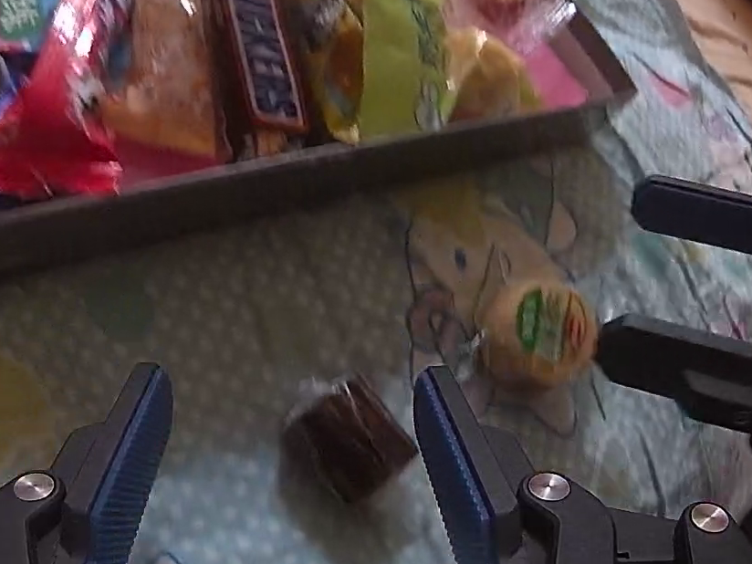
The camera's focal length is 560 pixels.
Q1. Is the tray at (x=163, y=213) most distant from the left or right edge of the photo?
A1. Right.

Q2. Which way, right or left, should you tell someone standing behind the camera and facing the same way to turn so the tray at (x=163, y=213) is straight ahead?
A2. Left.

